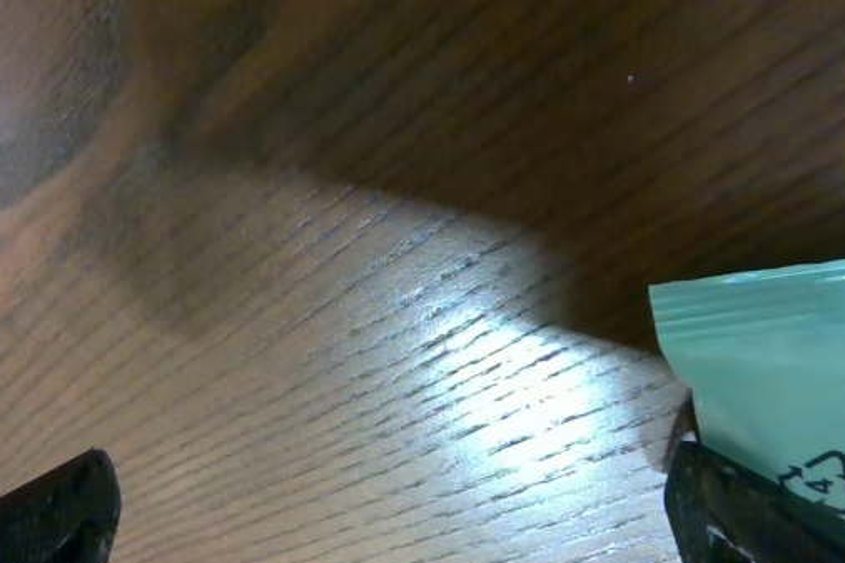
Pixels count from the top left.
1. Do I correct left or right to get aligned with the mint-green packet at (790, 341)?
right
